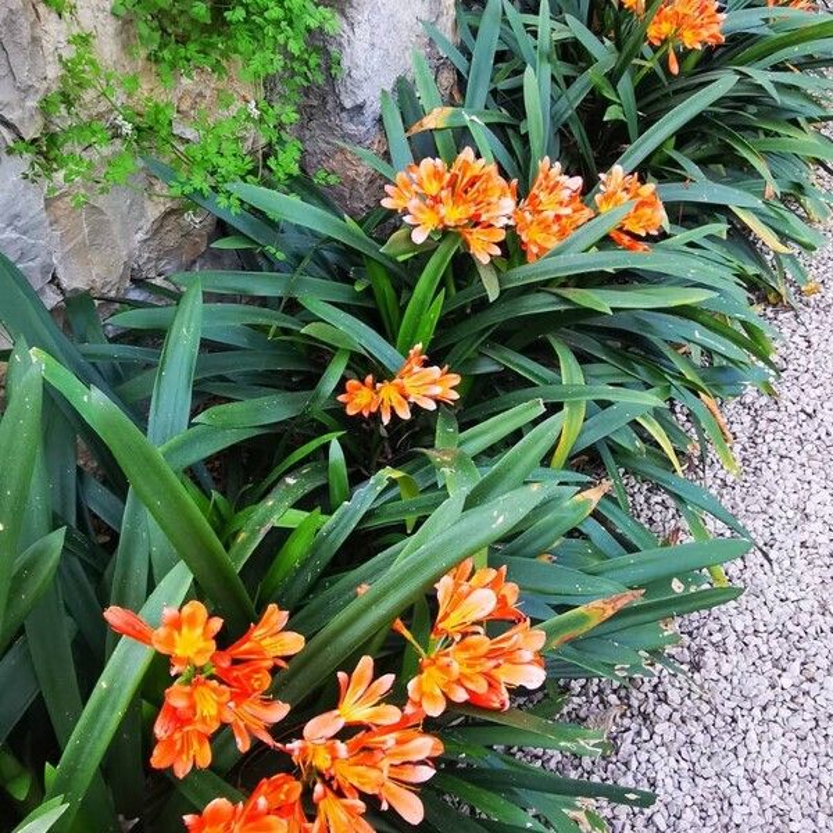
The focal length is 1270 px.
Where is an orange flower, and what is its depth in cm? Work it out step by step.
Position in the image: (213, 682)
Edge pixels: (182, 776), (221, 621)
Size in pixels = sqrt((221 - 182)^2 + (776 - 621)^2) = 160 px
Physical size: about 12.7 cm
Distance from the camera = focal length * physical size / size in pixels = 1270 * 12.7 / 160 = 100.8 cm
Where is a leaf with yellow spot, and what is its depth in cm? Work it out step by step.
Position in the image: (585, 618)
Edge pixels: (544, 644), (643, 590)
Size in pixels = sqrt((643 - 544)^2 + (644 - 590)^2) = 113 px
Physical size: about 11.1 cm
Distance from the camera = focal length * physical size / size in pixels = 1270 * 11.1 / 113 = 124.8 cm
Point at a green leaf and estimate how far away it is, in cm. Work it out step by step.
Position in the image: (158, 494)
Edge pixels: (36, 350), (250, 619)
Size in pixels = sqrt((250 - 36)^2 + (619 - 350)^2) = 344 px
Physical size: about 30.1 cm
Distance from the camera = focal length * physical size / size in pixels = 1270 * 30.1 / 344 = 111.1 cm
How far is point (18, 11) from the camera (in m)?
1.423
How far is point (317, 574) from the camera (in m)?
1.330
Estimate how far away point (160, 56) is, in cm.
161.7
